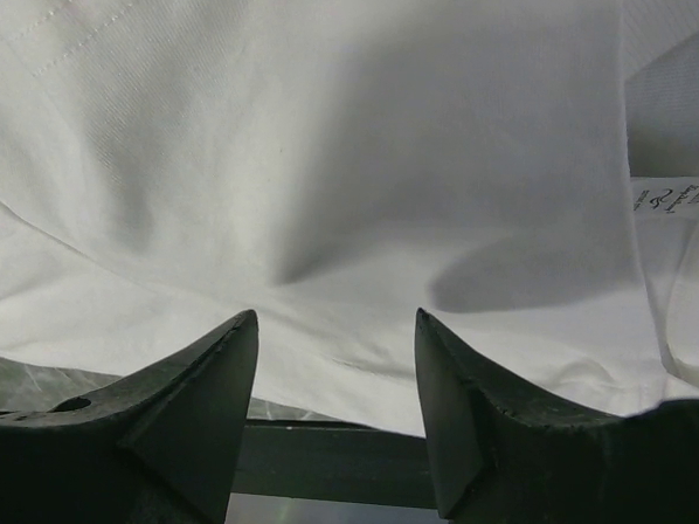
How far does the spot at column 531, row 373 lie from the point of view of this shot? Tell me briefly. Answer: The z-distance from the camera to the spot at column 531, row 373 is 6.2 in.
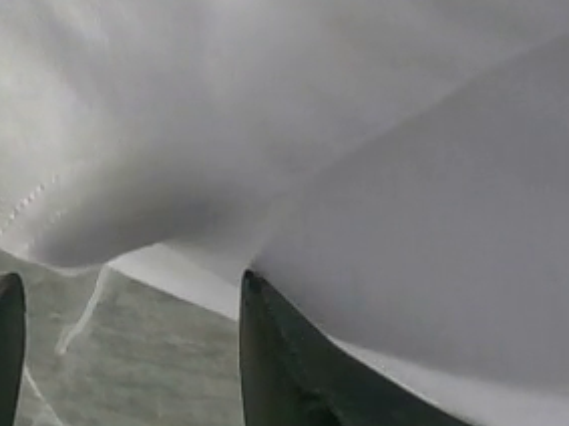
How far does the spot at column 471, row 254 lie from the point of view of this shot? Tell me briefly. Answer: The z-distance from the camera to the spot at column 471, row 254 is 6.1 in.
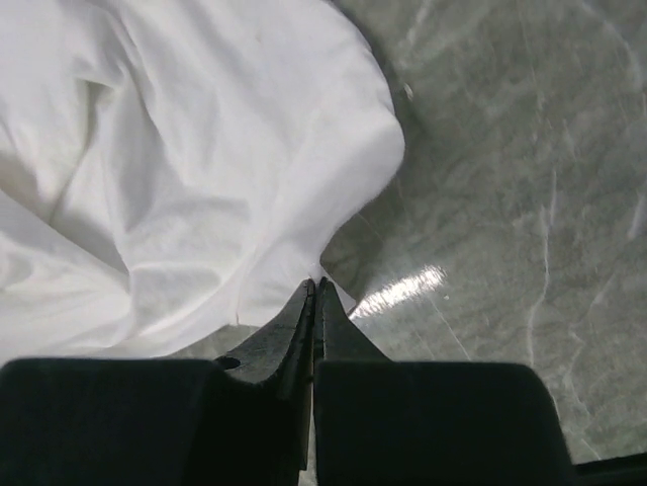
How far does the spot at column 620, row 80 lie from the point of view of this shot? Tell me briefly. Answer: The z-distance from the camera to the spot at column 620, row 80 is 8.3 in.
